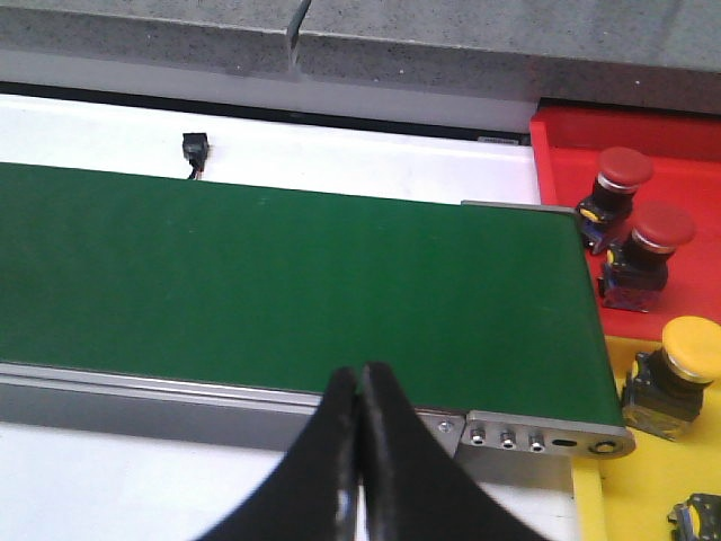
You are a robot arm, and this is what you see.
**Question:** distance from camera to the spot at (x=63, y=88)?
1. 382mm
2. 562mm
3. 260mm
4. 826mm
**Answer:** 2

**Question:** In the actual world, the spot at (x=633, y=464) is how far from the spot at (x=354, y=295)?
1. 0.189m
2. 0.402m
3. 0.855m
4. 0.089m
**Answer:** 1

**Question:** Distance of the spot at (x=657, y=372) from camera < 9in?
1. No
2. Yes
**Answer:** 1

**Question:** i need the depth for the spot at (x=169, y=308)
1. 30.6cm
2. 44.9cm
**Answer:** 1

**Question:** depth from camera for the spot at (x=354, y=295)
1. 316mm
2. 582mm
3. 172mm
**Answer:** 1

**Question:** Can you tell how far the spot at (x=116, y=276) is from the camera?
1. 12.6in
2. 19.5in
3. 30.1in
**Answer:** 1

